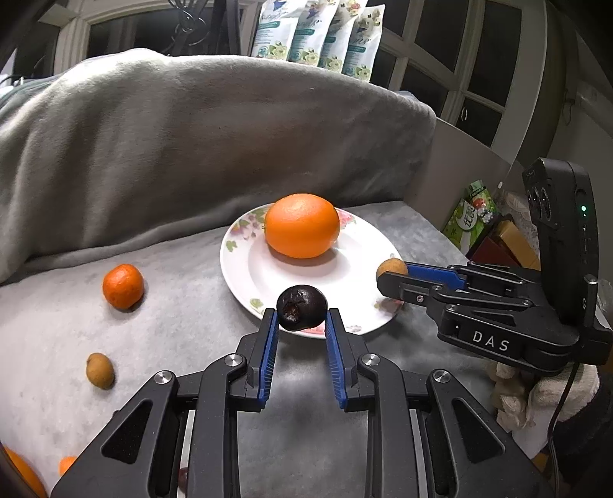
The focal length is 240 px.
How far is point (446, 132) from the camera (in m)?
0.370
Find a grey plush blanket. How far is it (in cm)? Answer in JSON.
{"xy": [137, 149], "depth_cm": 15.9}
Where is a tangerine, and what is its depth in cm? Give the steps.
Location: (301, 223)
Edges: (264, 226), (340, 226)
Span in pixels = 340 − 264 = 76 px
Real span ≈ 7.2 cm
Distance from the camera = focal length × real span ÷ span in pixels = 240 × 7.2 ÷ 76 = 22.7 cm
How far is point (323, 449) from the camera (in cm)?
11.6
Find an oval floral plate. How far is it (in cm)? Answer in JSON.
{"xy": [256, 274], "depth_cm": 20.8}
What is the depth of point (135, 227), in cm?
21.3
